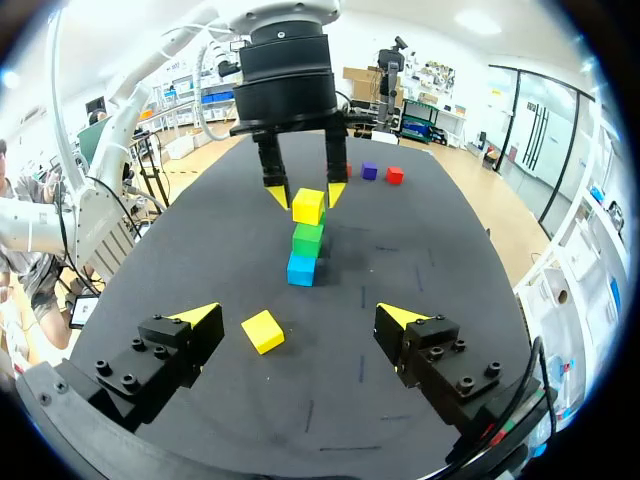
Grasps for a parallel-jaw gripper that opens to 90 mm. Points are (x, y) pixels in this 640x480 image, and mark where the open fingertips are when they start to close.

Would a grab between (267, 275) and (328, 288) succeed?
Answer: No

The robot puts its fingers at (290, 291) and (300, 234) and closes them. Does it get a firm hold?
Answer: No

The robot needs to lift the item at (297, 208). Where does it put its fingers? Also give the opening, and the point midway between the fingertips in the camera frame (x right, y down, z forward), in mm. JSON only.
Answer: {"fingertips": [[288, 222], [328, 227]], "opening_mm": 48, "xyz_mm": [2, -9, 248]}

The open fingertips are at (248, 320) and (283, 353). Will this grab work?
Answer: Yes

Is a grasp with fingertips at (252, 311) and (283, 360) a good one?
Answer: Yes

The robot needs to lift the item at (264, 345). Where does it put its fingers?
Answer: [[244, 347], [286, 324]]

